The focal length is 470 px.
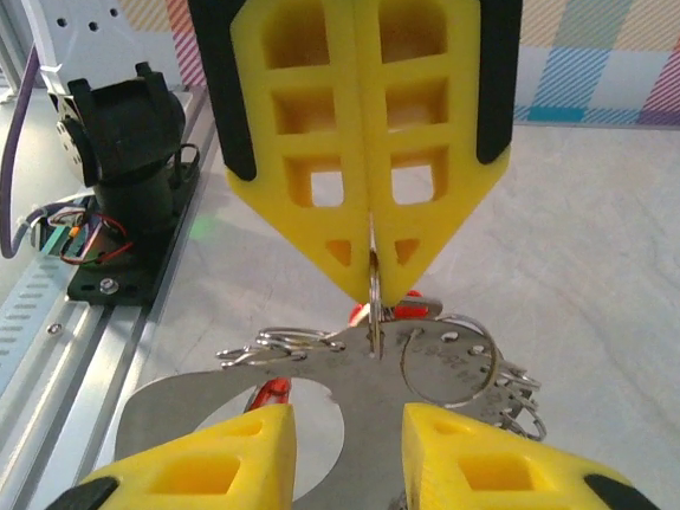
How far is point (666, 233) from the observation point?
46.8 cm

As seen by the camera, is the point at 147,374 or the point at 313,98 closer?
the point at 313,98

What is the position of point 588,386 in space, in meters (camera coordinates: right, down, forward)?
(0.181, 0.096, 0.336)

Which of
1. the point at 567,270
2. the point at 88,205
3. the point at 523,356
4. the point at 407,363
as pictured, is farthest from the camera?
the point at 88,205

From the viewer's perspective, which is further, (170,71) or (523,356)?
(170,71)

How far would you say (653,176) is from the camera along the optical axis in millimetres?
546

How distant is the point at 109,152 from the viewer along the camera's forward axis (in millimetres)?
340

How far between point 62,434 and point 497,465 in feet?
1.033

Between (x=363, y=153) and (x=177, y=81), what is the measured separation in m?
0.672

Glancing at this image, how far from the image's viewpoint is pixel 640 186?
0.530 meters

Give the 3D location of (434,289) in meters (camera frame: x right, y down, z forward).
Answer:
(0.082, 0.030, 0.401)

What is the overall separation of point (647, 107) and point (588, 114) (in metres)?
0.089

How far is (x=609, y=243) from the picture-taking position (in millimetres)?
454

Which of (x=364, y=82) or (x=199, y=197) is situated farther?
(x=199, y=197)

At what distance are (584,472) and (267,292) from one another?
341 millimetres

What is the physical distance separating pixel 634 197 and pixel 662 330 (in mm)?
198

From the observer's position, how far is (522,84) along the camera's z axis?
0.681 m

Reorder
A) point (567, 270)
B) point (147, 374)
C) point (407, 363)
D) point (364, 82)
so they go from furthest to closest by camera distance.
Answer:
point (567, 270) → point (147, 374) → point (407, 363) → point (364, 82)

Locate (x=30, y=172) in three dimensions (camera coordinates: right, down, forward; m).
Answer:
(-0.340, -0.091, 0.507)

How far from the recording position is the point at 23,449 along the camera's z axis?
0.289 meters

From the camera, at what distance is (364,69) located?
7.9cm

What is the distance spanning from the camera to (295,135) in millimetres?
85

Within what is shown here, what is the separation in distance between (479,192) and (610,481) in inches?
2.02
